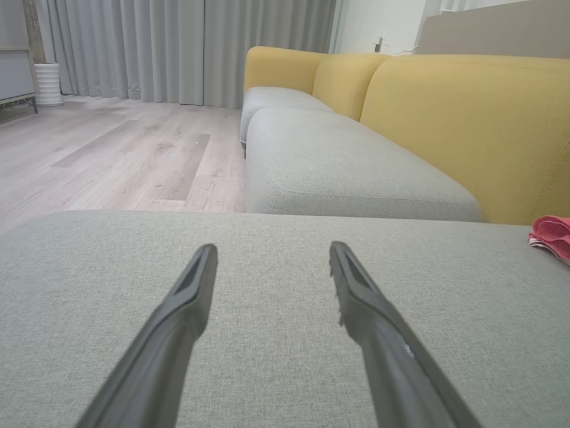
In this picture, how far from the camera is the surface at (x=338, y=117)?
Roughly 145.3 cm.
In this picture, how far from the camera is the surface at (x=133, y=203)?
Roughly 118.8 cm.
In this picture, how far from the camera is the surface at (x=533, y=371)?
Roughly 23.5 cm.
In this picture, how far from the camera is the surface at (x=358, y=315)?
Roughly 7.9 cm.
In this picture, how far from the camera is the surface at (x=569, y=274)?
Roughly 38.1 cm.
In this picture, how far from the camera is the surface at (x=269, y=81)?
Roughly 273.3 cm.
